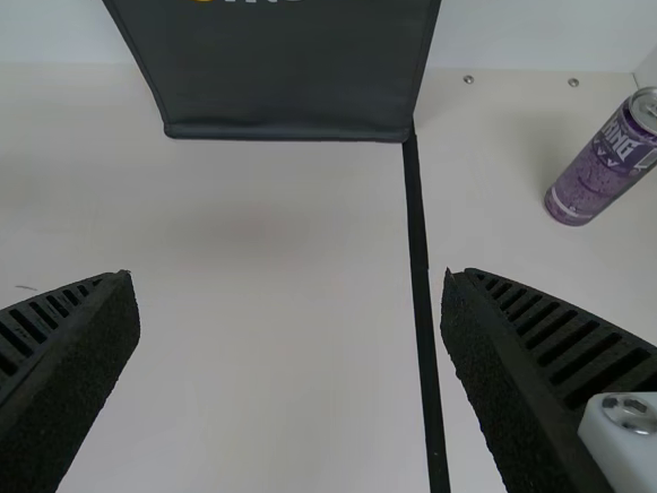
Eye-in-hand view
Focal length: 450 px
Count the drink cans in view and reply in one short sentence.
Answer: There is one drink can in view.
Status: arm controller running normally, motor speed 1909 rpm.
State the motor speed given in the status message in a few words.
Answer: 1909 rpm
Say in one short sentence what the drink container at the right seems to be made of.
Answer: It seems to be made of metal.
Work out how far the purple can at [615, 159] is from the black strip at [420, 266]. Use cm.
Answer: 20.2
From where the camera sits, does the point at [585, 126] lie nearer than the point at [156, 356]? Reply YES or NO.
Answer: NO
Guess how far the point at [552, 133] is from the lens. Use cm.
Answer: 55.6
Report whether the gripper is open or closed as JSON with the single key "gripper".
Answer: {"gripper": "open"}
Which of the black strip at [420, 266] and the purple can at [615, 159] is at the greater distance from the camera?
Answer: black strip
